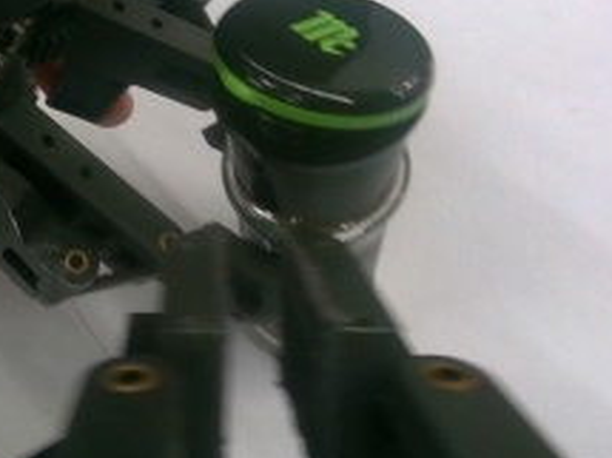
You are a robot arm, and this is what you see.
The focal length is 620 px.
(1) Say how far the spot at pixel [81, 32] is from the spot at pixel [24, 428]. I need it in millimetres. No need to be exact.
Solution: 121 millimetres
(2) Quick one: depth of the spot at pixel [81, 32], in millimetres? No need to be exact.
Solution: 144 millimetres
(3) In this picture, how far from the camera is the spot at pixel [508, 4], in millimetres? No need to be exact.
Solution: 288 millimetres
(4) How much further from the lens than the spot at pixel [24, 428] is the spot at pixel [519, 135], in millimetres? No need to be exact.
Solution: 68 millimetres
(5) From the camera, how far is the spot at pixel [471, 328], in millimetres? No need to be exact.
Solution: 207 millimetres
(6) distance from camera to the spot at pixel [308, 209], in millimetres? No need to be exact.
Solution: 113 millimetres
